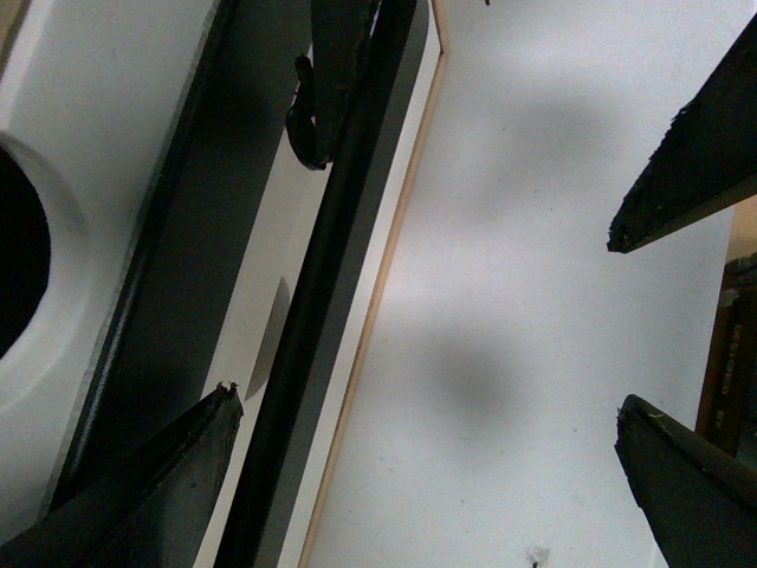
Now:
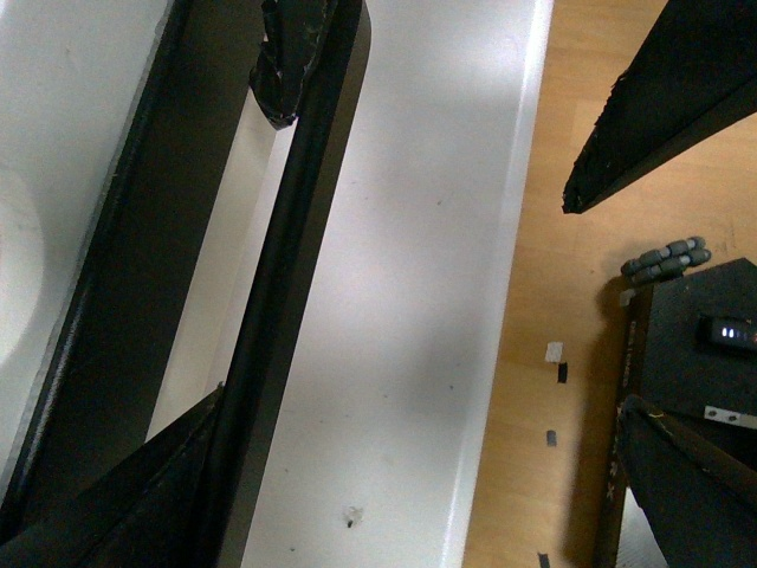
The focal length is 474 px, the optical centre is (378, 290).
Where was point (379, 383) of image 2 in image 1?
[568, 416]
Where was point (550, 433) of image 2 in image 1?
hidden
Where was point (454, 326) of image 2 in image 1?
[657, 357]
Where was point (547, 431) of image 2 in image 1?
hidden
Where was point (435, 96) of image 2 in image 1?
[630, 96]
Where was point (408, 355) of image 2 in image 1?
[602, 387]
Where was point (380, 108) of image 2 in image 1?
[564, 109]
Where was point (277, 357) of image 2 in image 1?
on the gripper
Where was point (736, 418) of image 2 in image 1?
out of view
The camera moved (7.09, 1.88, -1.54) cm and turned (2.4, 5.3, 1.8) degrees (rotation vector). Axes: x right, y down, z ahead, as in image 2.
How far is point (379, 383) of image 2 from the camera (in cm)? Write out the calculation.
Match in image 1: (568, 416)
Lens distortion: small
Without the rotation = (568, 416) rotated by (-2.4, -5.3, -1.8) degrees = (525, 428)
Parallax in x = 525 − 379 = 146 px
Pixels from centre = 525 − 378 = 147 px
Depth = (focal length × move right − pixels from centre × move ahead) / parallax = (474 × 7.09 − 147 × (-1.54)) / 146 = (3360.66 − (-226.38)) / 146 = 3587.04 / 146 = 24.6 cm
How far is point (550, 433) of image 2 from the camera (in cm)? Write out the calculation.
Match in image 1: hidden, so can't triangulate
Estimated depth ≈ 91.0 cm
